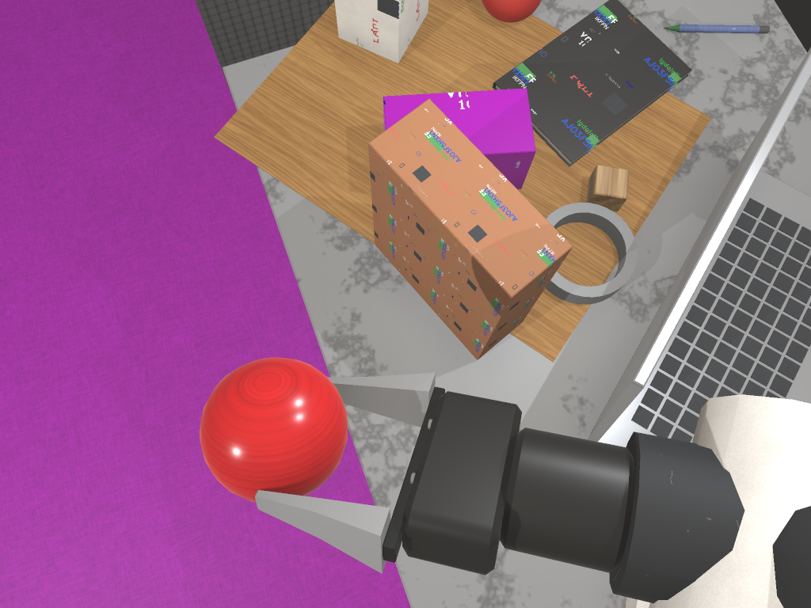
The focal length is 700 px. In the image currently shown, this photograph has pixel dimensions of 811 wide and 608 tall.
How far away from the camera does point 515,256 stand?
476mm

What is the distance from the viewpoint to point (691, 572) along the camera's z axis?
0.282m

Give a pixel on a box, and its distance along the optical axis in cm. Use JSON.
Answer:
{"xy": [458, 229], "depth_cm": 48.1}

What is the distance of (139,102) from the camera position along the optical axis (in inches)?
57.51

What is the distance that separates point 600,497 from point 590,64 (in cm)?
57.1

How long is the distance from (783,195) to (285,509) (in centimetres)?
61.5

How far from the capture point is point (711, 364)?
2.124 ft

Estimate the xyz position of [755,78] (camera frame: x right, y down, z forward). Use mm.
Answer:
(379, -244, 754)

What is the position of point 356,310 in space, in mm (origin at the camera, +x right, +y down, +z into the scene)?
(-48, 6, 670)

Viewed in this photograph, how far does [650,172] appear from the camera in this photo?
0.717 meters

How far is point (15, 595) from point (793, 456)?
1.293 meters

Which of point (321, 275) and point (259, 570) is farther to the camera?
point (259, 570)

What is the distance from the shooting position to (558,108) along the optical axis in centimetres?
72.6

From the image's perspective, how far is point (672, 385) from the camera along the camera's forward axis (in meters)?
0.642

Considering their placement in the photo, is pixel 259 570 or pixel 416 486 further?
pixel 259 570

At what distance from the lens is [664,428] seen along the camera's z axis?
2.065ft

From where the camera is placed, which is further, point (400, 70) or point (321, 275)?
point (400, 70)

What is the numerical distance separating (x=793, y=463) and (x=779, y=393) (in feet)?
1.346

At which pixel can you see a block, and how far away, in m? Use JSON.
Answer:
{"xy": [608, 187], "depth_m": 0.676}
